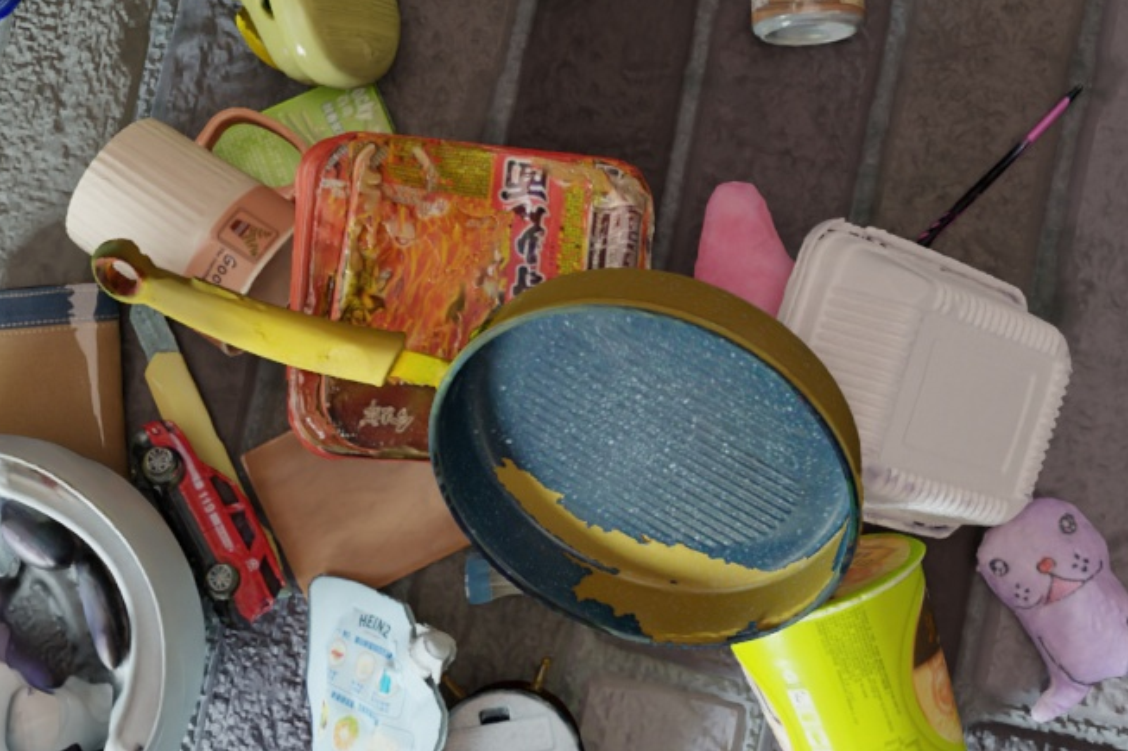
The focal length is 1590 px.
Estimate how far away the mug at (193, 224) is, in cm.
82.2
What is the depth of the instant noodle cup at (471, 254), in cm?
81.5
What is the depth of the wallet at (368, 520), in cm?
86.1
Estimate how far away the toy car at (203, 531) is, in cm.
83.9
